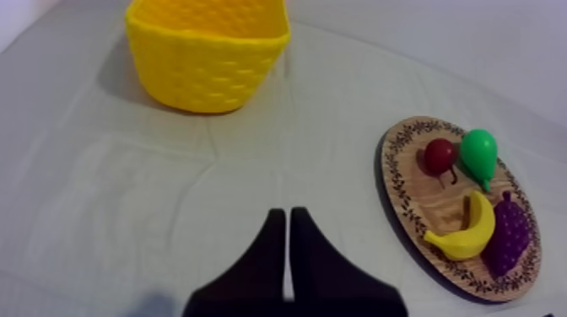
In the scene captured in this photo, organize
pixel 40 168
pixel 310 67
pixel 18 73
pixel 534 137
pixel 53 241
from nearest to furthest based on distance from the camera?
pixel 53 241, pixel 40 168, pixel 18 73, pixel 310 67, pixel 534 137

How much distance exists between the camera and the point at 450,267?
333 mm

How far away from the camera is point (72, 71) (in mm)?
401

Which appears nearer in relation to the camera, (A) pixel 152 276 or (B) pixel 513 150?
(A) pixel 152 276

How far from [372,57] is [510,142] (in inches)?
14.58

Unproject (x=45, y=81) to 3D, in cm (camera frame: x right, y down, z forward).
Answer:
(-34.8, -11.7, 37.5)

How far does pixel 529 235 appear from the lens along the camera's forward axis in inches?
13.84

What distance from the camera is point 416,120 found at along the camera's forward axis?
0.51 m

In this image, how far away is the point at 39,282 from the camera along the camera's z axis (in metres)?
0.22

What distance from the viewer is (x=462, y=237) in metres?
0.34

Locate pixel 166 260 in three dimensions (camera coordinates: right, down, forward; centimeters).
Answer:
(-10.6, 9.1, 27.5)

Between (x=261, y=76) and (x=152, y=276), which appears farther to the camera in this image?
(x=261, y=76)

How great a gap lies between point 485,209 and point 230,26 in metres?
0.48

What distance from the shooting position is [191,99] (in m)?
0.38

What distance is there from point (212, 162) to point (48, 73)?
0.30 meters

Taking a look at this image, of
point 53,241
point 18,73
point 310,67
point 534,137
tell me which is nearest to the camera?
point 53,241

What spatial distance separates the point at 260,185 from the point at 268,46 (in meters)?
0.15

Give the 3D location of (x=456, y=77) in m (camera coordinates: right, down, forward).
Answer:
(0.444, -0.215, 0.733)

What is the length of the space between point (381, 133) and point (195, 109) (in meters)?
0.28

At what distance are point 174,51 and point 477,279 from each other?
0.44 meters

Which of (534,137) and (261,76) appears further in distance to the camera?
(534,137)

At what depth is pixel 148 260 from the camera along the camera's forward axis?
270 mm

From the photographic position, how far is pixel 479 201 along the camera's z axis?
39.3 centimetres
